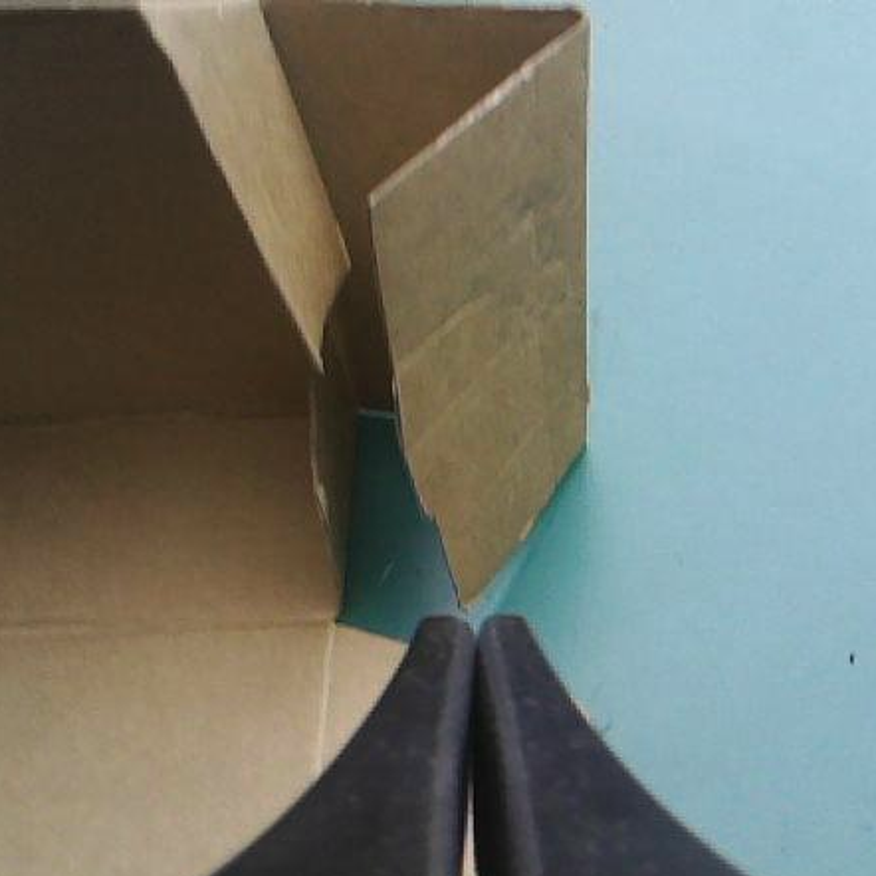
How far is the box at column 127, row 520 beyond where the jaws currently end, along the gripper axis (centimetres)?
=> 26.5 cm
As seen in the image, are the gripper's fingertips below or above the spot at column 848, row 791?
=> above
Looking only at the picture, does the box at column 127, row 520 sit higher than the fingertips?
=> yes
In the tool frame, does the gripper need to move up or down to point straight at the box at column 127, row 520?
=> down
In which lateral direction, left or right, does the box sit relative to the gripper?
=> left
